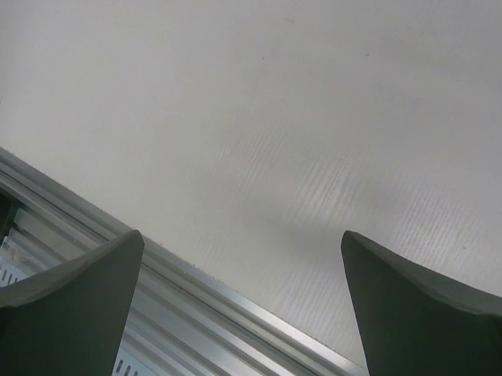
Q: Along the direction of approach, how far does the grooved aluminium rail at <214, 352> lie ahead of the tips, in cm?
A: 2.6 centimetres
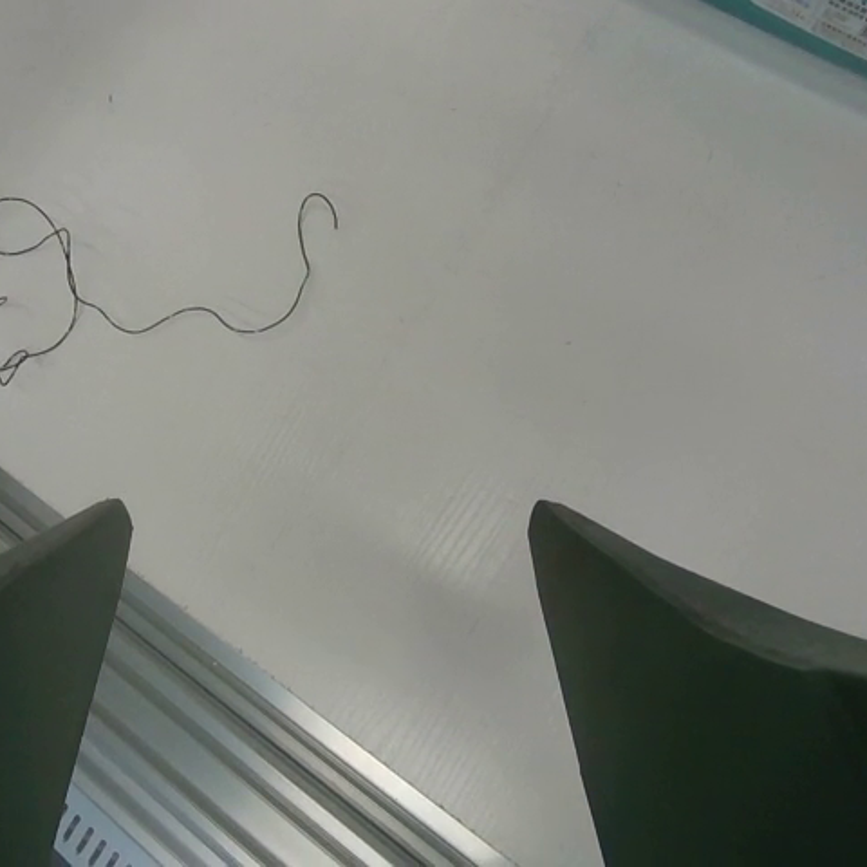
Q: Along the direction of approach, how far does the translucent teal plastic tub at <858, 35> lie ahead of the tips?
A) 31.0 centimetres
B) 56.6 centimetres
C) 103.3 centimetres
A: A
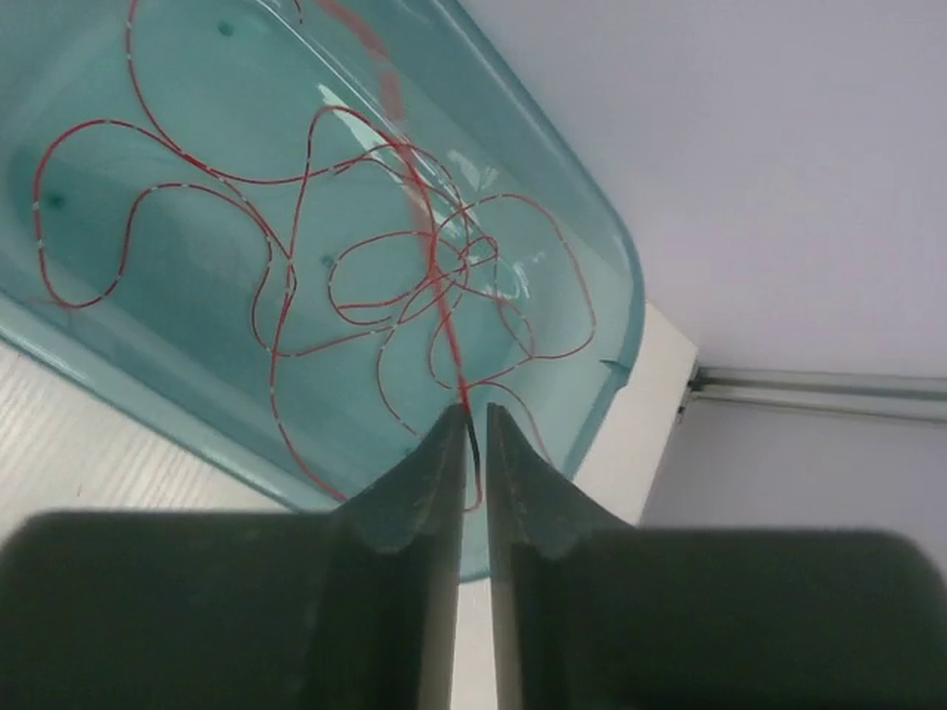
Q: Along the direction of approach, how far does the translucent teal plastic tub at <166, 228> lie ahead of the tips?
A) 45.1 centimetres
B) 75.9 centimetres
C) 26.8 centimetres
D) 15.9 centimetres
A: D
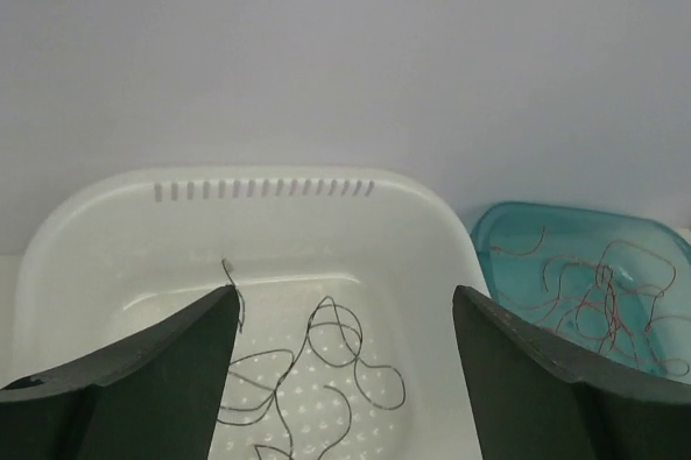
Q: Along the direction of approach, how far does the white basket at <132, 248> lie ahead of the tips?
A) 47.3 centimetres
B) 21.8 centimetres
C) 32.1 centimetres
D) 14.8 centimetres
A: D
